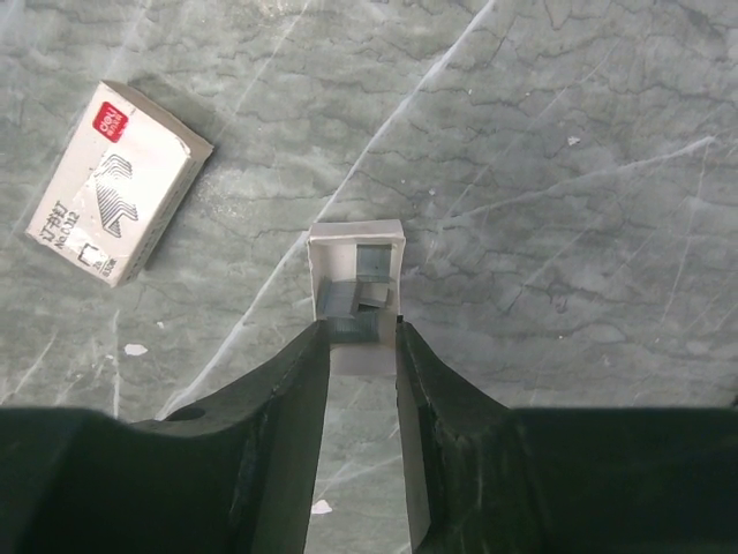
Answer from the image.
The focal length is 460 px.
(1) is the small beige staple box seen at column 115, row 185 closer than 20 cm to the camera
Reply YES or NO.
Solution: YES
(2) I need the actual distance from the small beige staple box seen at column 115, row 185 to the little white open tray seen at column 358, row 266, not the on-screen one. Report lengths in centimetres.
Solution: about 7.7 cm
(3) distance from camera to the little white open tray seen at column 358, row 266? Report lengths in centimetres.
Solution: about 15.7 cm
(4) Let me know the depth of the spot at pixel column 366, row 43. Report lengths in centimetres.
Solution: about 13.3 cm
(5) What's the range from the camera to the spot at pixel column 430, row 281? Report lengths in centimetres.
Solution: about 16.3 cm
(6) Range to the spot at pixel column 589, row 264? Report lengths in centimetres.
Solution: about 16.3 cm
